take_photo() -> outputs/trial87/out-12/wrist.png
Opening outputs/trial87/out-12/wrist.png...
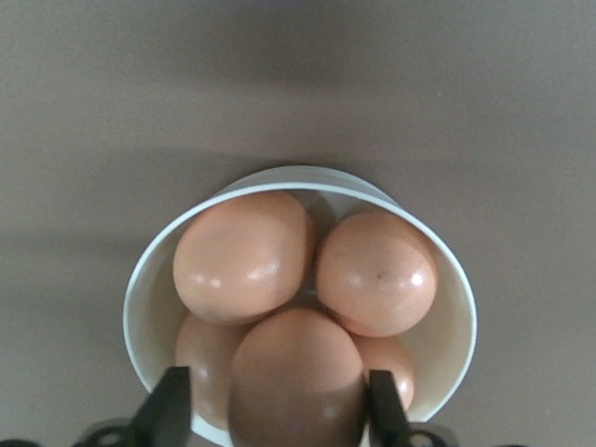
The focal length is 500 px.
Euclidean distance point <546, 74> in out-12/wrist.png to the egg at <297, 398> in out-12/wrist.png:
13.6 cm
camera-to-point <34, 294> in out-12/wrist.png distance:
22.1 cm
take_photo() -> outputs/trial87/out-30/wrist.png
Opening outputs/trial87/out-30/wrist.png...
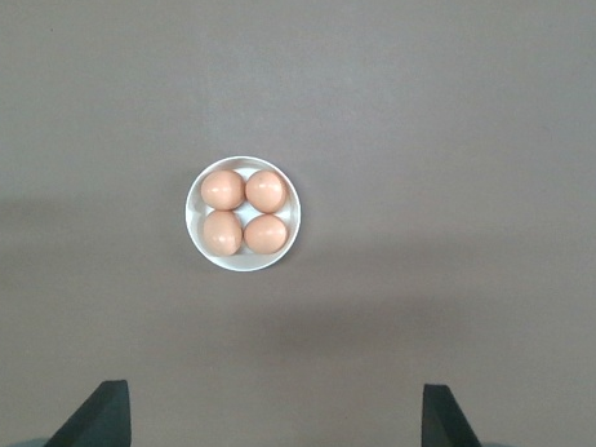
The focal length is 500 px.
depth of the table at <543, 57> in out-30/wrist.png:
52.5 cm
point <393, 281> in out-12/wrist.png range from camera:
15.3 cm
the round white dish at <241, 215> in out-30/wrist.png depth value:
54.2 cm
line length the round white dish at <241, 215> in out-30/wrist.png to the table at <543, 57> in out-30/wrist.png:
36.8 cm
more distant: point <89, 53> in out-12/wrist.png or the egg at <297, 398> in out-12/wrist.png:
Point <89, 53> in out-12/wrist.png
